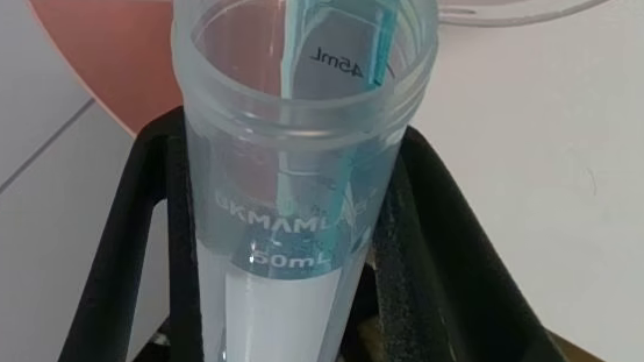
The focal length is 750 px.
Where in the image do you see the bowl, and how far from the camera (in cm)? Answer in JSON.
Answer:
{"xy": [111, 44], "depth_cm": 28.2}

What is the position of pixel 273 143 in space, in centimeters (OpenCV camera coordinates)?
(-0.6, -0.5, 9.6)

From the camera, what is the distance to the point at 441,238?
102 millimetres

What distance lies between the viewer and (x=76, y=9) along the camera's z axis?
0.271m

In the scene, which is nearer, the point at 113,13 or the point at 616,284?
the point at 113,13

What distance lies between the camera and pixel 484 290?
93mm

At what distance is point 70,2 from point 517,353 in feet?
0.762

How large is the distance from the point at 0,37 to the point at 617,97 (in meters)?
0.274

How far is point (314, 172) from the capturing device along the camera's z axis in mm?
100

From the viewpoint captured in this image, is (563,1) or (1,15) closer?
(563,1)

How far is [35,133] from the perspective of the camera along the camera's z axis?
1.351 ft

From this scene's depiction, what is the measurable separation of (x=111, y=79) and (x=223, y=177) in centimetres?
19.7

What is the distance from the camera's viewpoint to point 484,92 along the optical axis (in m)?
0.296

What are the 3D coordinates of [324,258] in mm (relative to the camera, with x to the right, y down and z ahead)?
(0, 12, 115)

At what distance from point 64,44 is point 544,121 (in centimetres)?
18.2

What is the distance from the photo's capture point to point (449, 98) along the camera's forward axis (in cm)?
30.8

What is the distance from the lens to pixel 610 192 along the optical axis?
29.6cm
